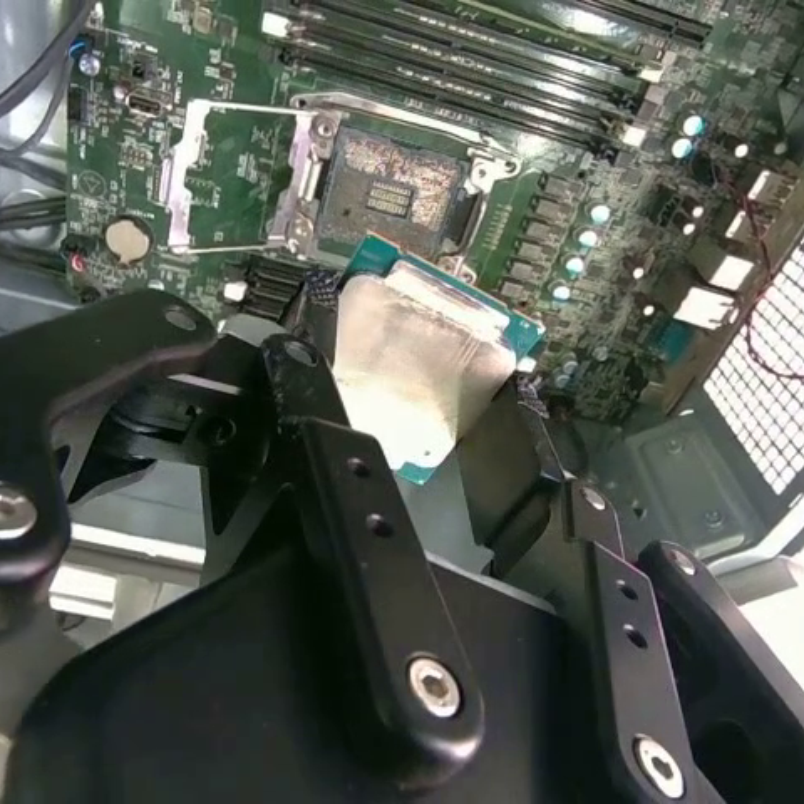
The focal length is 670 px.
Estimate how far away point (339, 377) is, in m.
0.148
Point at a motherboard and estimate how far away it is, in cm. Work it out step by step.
Pixel: (550, 149)
Opposite edges: (69, 211), (722, 211)
Size in pixels = 722 - 69 = 653 px
Actual size ≈ 29.9 cm
Depth = focal length · actual size / size in pixels = 670 · 29.9 / 653 = 30.7 cm
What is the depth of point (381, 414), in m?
0.153
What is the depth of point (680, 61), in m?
0.265
